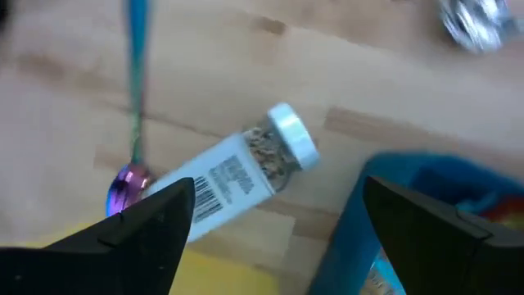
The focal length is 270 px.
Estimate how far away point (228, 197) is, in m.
0.154
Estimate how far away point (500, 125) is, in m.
0.189
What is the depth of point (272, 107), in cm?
18.9
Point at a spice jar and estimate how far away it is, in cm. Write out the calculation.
Position in the image: (244, 169)
Edge pixels: (215, 145), (254, 206)
Size in the image = sqrt((254 - 215)^2 + (206 - 145)^2) = 72 px
Physical size: about 4.1 cm
Distance = focal length * physical size / size in the image = 270 * 4.1 / 72 = 15.4 cm
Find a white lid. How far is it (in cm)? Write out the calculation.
Position in the image: (288, 124)
Edge pixels: (276, 106), (314, 164)
Size in the image = sqrt((314 - 276)^2 + (164 - 106)^2) = 69 px
Physical size: about 4.0 cm
Distance = focal length * physical size / size in the image = 270 * 4.0 / 69 = 15.7 cm
